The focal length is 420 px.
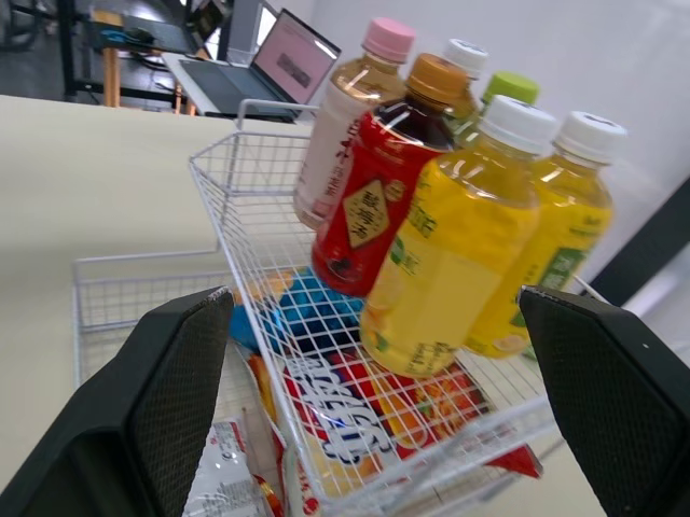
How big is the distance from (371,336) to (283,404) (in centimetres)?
7.6

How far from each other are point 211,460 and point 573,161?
0.279 meters

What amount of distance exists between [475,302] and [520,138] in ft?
0.258

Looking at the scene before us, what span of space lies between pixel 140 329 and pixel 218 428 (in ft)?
0.821

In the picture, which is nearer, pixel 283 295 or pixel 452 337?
pixel 452 337

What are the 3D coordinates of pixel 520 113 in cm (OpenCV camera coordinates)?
(7.3, -6.2, 17.7)

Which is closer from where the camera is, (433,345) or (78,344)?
(433,345)

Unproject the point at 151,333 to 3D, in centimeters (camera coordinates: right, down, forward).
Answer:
(-3.3, 1.2, 7.1)

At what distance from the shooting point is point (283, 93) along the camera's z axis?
1.238 m

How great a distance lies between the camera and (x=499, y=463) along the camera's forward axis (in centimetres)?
31.2

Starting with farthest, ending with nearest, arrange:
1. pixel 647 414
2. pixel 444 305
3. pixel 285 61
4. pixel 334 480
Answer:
pixel 285 61
pixel 334 480
pixel 444 305
pixel 647 414

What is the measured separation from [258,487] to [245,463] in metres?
0.019

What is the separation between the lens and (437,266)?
0.654 feet

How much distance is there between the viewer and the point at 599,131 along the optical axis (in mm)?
199

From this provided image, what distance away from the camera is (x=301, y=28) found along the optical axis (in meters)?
1.216

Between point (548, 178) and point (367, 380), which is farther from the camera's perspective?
point (367, 380)

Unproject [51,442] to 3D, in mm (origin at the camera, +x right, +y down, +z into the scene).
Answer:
(-39, 24, 55)

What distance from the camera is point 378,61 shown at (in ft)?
0.870

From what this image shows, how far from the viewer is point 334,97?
27.2 centimetres

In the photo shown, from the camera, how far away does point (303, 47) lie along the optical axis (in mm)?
1203

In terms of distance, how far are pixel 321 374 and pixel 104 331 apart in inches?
8.22

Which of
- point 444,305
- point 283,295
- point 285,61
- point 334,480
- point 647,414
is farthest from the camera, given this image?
point 285,61

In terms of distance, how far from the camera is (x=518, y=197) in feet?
0.605
